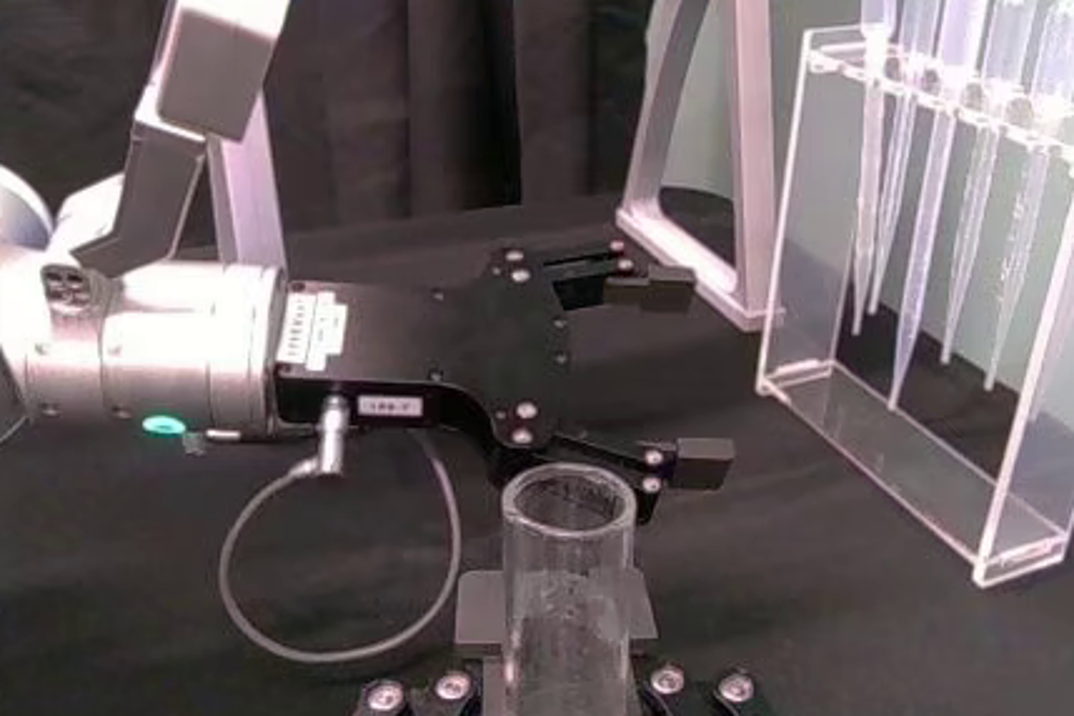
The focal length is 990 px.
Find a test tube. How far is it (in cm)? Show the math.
Pixel: (569, 511)
Edge pixels: (508, 631), (628, 632)
Apparent size = √((628 - 508)² + (632 - 631)²) = 120 px
True size ≈ 1.7 cm
Depth = focal length × true size / apparent size = 990 × 1.7 / 120 = 14.0 cm
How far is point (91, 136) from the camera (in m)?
1.18
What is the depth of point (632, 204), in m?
0.71
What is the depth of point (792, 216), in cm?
49.4
